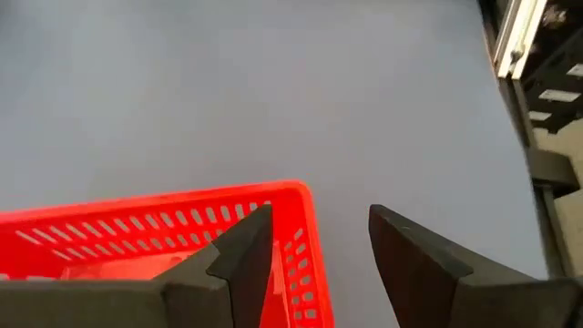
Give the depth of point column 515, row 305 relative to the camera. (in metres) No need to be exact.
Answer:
0.04 metres.
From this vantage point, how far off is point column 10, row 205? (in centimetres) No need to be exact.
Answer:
19 centimetres.
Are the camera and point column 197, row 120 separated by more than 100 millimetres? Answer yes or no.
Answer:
Yes.
